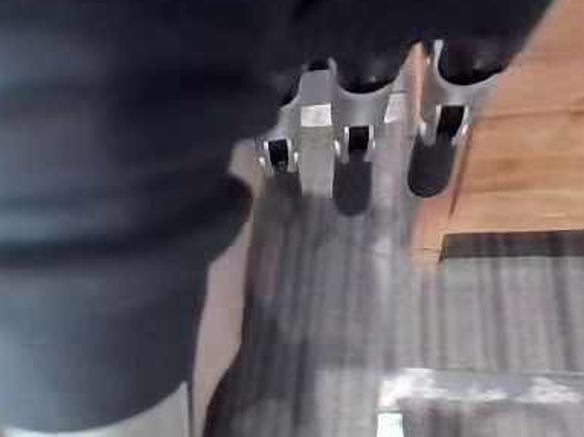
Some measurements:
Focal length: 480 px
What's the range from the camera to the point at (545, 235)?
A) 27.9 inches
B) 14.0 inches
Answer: A
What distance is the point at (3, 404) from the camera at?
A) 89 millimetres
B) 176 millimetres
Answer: A
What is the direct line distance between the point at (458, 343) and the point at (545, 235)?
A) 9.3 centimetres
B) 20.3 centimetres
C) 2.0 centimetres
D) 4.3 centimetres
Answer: B
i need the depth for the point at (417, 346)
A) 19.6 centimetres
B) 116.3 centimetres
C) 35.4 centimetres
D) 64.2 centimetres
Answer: D
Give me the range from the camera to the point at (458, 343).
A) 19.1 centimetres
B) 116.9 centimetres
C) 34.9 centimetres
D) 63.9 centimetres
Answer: D
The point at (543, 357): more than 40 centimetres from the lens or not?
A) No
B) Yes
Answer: B
